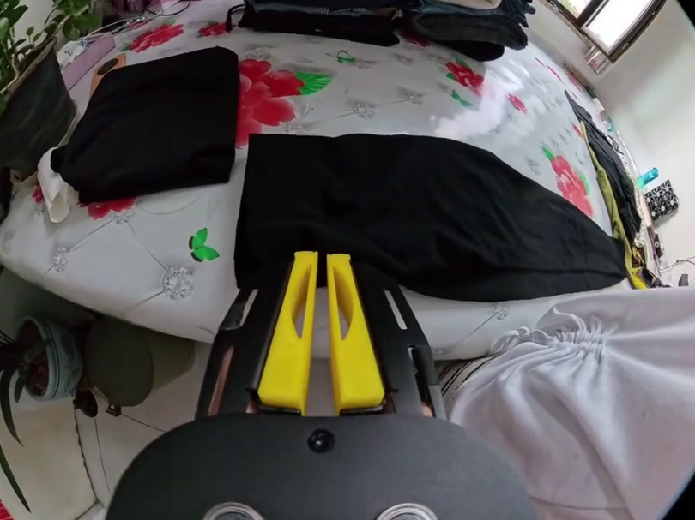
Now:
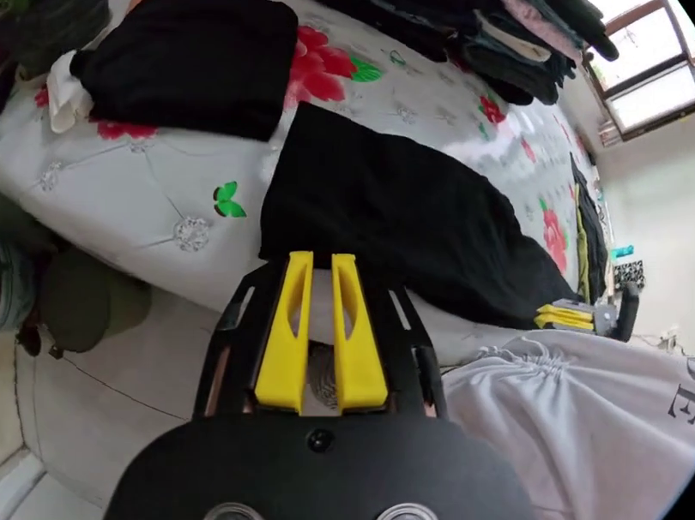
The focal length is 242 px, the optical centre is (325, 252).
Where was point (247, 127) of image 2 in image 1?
[207, 175]
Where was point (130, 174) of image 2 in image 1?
[121, 243]
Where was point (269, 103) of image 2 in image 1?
[222, 146]
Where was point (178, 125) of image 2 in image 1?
[150, 191]
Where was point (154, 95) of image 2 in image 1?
[122, 172]
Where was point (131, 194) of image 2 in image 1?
[125, 260]
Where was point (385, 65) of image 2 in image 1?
[333, 68]
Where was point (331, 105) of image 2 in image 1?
[282, 128]
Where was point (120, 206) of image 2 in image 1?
[118, 273]
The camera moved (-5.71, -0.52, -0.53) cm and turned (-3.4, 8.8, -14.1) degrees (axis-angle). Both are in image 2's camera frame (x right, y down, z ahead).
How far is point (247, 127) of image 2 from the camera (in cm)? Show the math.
Match in image 1: (207, 175)
Lens distortion: too large to triangulate
Depth by eye ≈ 20.6 cm
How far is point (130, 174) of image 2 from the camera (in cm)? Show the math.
Match in image 1: (121, 243)
Lens distortion: too large to triangulate
Depth by eye ≈ 16.7 cm
